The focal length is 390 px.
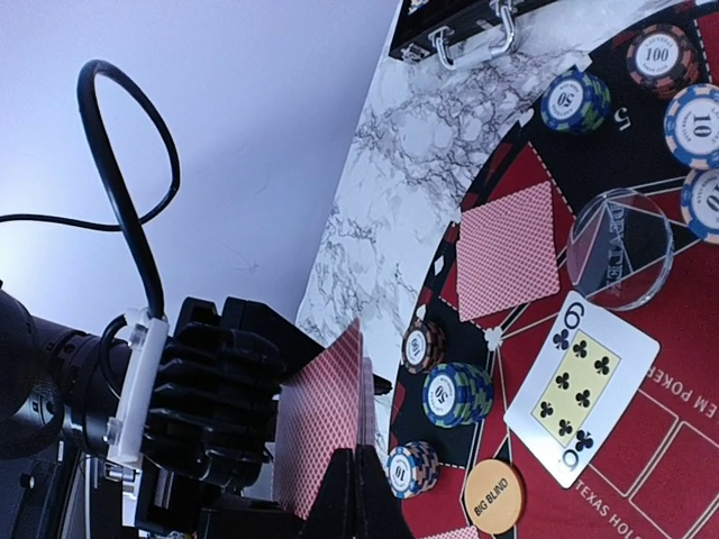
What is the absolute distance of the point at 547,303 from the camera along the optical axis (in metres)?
0.201

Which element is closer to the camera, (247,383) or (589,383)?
(247,383)

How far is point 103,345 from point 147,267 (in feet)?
0.295

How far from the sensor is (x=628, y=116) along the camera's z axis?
0.535 feet

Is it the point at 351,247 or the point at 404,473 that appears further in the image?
the point at 351,247

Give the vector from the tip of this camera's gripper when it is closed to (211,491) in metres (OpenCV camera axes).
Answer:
(-0.057, 0.039, 0.039)

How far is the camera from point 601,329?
0.541 feet

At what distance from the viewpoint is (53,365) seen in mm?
131

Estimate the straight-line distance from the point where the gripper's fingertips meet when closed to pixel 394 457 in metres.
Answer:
0.194

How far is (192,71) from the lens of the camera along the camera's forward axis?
50.0cm

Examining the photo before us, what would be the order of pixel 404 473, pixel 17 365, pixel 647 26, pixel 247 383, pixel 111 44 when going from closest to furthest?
pixel 247 383, pixel 17 365, pixel 647 26, pixel 404 473, pixel 111 44

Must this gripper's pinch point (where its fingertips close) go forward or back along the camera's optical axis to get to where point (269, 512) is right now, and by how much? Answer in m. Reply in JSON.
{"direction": "forward", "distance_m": 0.034}

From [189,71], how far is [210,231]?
0.859 feet

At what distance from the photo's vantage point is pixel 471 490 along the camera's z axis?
21.3 cm

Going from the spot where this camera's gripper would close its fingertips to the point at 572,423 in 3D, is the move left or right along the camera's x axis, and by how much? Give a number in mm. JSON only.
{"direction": "right", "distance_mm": 113}

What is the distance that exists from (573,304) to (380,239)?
0.254 metres

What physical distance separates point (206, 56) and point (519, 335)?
555 mm

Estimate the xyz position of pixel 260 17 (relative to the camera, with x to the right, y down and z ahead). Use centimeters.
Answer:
(-13.7, -37.9, 49.6)

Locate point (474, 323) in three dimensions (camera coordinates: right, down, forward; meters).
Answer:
(0.085, 0.039, 0.255)

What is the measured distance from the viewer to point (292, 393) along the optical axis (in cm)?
15.8

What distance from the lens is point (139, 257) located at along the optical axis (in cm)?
7.8

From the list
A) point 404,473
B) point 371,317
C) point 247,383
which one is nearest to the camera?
point 247,383

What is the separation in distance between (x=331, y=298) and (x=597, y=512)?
415 millimetres

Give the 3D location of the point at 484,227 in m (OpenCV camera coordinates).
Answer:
(0.096, -0.028, 0.265)

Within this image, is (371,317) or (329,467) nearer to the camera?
(329,467)

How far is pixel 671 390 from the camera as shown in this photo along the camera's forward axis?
0.123 meters

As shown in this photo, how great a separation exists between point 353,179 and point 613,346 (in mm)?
427
